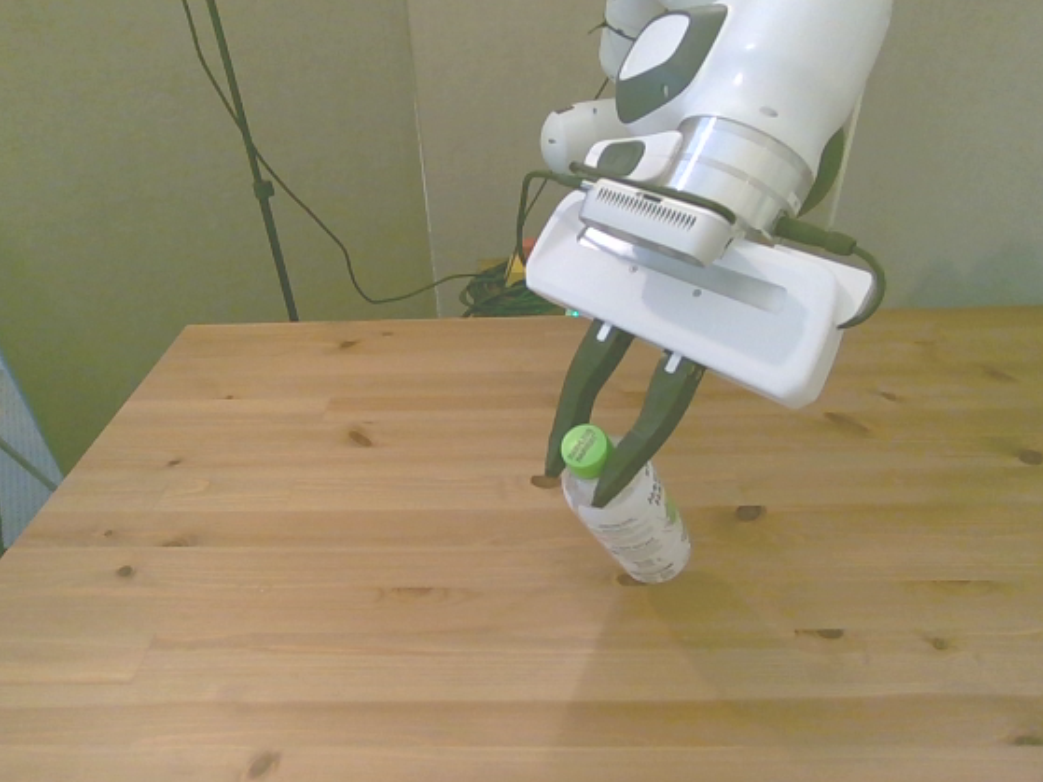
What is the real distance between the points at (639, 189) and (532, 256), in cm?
8.6
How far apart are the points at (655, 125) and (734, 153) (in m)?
0.10
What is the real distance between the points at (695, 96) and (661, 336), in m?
0.15
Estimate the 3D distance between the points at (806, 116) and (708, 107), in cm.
5.3
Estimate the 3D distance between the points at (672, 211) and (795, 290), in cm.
8.4
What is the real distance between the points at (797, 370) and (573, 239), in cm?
16.7
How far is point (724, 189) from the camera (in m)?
0.40
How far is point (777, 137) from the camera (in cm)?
39.3
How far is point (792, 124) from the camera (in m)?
0.40
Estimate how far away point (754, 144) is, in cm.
39.3
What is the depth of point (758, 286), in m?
0.40
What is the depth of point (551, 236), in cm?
47.6
